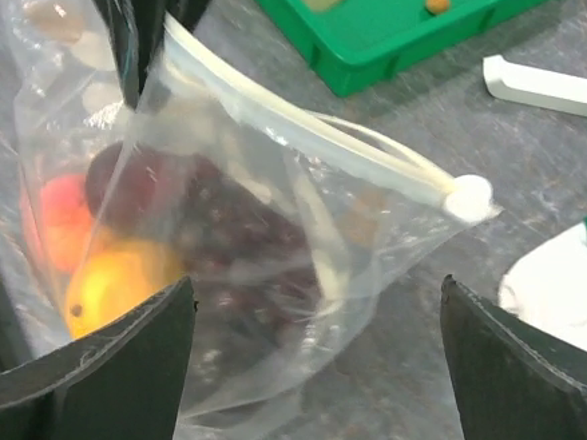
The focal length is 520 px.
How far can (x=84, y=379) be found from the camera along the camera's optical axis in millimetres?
84

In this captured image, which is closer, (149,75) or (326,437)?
(149,75)

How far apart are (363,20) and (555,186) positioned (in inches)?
9.45

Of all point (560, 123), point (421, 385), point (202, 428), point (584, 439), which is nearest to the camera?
point (584, 439)

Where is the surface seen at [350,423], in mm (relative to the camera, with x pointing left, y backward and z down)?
(-38, -345, 135)

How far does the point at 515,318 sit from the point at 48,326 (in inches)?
12.86

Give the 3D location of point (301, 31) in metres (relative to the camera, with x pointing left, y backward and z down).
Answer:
(-0.007, -0.447, -0.161)

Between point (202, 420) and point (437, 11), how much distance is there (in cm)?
42.8

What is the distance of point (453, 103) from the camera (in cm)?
47.7

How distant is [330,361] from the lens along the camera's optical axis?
35.7 cm

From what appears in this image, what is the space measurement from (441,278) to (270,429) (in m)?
0.168

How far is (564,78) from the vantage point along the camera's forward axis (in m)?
0.477

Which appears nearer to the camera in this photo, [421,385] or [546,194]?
[421,385]

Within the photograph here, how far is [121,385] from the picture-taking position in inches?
3.83

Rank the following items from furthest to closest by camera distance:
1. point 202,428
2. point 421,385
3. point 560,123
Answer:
point 560,123 → point 421,385 → point 202,428

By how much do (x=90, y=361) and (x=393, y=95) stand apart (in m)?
0.426

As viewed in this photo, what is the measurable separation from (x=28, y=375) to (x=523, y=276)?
376 mm

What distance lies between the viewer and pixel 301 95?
46.3cm

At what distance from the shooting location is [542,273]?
389 mm

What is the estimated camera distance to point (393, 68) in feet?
1.498

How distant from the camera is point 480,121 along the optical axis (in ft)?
1.547

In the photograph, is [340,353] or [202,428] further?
[340,353]

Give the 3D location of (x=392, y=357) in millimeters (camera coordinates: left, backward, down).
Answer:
(-70, -367, 98)
